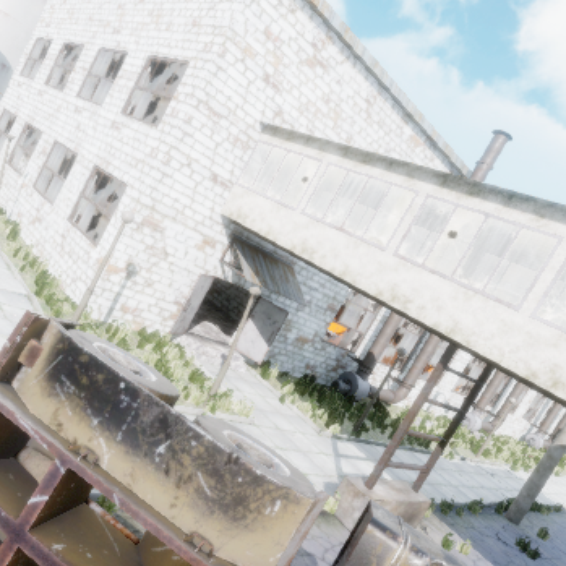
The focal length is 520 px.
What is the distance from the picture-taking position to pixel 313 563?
8876 millimetres

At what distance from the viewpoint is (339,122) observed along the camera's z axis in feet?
58.8

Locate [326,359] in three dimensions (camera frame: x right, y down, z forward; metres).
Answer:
(1.83, 3.33, 22.80)

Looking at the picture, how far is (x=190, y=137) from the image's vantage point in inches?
576

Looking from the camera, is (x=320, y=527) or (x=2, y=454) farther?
(x=320, y=527)

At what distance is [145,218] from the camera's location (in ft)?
48.2

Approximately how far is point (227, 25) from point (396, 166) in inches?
245

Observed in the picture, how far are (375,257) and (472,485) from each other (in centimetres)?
1286

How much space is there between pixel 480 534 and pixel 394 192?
10.4 metres

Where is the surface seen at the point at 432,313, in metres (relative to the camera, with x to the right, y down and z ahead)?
(2.99, 0.63, 10.77)

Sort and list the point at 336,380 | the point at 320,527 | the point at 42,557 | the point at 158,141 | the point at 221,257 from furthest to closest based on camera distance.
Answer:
1. the point at 336,380
2. the point at 221,257
3. the point at 158,141
4. the point at 320,527
5. the point at 42,557

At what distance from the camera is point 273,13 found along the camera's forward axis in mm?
14787

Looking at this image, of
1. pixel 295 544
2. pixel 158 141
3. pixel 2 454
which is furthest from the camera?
pixel 158 141

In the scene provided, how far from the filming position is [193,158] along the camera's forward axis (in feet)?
49.1

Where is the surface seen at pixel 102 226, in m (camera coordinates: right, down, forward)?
(-9.02, -2.83, 25.29)

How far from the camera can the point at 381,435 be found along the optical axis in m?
20.2

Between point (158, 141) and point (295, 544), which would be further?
point (158, 141)

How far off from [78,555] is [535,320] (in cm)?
836

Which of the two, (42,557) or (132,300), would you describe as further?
(132,300)

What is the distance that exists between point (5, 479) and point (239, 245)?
12825 mm

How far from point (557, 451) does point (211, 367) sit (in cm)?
1204

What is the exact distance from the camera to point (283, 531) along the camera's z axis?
3.95 m

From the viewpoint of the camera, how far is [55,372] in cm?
428
